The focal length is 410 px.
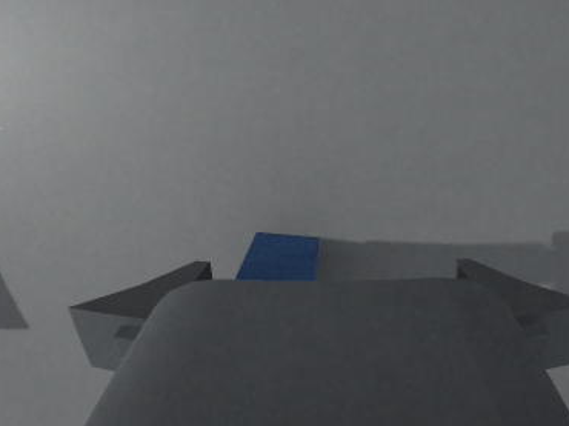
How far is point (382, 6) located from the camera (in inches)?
5.28

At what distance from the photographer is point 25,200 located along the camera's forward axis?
0.627 ft

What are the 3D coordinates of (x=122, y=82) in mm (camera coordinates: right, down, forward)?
(-71, -54, 159)

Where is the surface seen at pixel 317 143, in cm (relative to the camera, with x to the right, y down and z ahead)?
(1.3, -2.7, 15.8)

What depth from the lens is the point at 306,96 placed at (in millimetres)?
151

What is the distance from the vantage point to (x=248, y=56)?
0.148 m

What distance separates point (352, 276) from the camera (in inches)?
7.02

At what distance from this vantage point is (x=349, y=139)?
0.155m

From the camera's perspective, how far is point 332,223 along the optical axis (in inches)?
6.69

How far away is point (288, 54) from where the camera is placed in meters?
0.146

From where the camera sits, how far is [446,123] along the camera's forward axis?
0.484 ft
